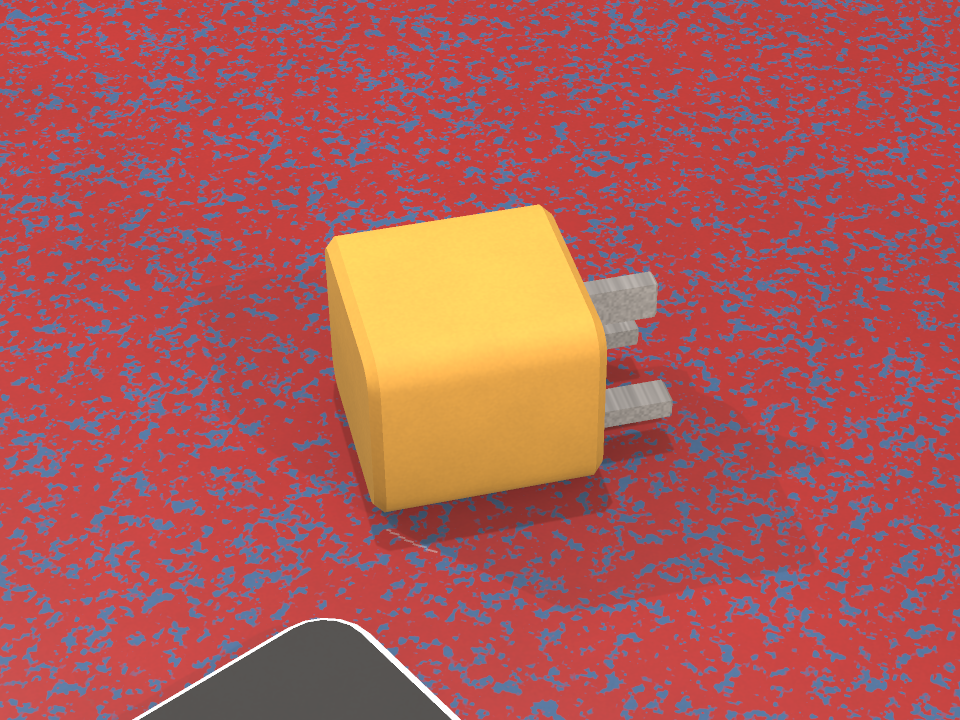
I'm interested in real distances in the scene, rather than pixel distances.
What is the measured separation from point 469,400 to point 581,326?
0.079ft

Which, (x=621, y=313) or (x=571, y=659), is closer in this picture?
(x=571, y=659)

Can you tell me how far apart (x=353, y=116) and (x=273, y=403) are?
10.2 cm

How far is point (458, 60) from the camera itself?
20.22 inches

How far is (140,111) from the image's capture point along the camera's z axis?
498 millimetres

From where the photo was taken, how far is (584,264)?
452 mm

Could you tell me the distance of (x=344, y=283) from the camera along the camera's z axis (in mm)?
389

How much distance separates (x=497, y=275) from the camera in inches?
15.30

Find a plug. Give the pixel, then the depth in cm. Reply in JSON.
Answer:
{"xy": [479, 355], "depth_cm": 37.4}

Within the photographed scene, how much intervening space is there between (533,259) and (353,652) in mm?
82

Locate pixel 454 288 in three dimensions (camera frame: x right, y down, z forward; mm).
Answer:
(-5, -13, 386)

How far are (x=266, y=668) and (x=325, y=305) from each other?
0.352ft

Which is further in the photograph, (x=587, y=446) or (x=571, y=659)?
(x=587, y=446)

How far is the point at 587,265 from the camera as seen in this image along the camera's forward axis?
0.452 metres

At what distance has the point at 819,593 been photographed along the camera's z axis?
37.9 centimetres

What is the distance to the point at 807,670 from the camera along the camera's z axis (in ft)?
1.198

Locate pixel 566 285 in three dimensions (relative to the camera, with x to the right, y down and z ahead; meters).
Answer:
(0.016, -0.014, 0.386)
